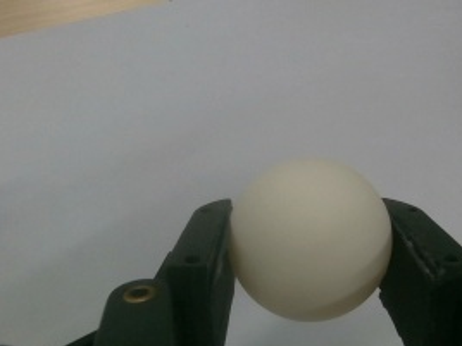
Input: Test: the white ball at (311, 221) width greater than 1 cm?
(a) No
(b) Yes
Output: b
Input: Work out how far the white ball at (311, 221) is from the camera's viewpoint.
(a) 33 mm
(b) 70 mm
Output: b
